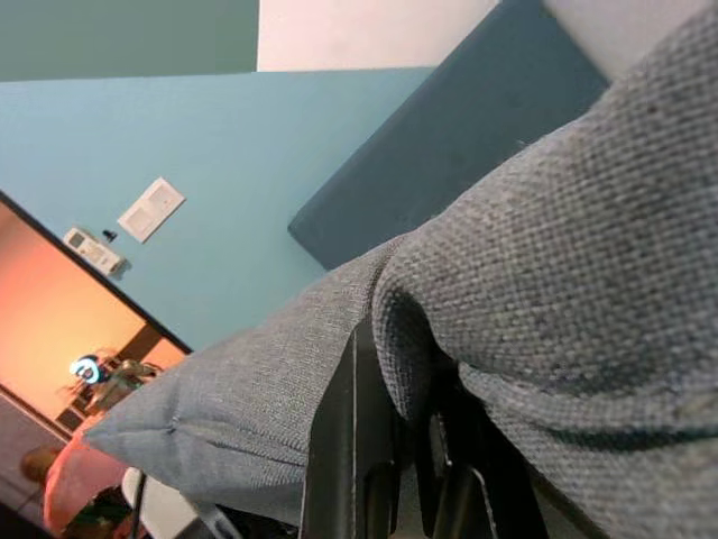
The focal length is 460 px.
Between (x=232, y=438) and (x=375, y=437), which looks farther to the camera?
(x=232, y=438)

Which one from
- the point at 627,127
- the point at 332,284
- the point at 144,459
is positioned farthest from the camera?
the point at 144,459

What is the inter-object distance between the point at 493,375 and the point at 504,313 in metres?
0.01

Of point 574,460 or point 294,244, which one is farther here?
point 294,244

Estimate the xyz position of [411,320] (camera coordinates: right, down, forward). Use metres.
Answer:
(0.007, 0.009, 0.069)

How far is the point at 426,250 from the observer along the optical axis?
6.4cm

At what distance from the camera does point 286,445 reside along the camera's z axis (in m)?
0.11

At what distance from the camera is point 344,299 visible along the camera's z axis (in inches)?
4.50

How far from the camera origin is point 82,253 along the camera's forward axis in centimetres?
99.0

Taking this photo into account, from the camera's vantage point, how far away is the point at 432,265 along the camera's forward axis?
0.06m

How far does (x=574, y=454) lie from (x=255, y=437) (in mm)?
82

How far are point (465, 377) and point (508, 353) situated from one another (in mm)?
11

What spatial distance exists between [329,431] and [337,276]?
56mm

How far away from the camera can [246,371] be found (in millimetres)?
125

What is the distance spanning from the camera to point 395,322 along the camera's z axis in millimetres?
69

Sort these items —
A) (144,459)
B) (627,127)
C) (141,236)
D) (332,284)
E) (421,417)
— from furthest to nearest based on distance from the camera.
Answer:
1. (141,236)
2. (144,459)
3. (332,284)
4. (421,417)
5. (627,127)

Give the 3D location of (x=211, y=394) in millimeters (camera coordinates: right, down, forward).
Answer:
(-44, 38, 132)

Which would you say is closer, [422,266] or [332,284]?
[422,266]

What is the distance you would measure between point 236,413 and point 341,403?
0.196 ft

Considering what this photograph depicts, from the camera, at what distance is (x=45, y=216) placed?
3.167 feet

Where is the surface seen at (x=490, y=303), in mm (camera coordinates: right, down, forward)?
(16, 5, 58)

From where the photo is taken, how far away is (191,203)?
3.260 feet

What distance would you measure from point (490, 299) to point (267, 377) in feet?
0.25
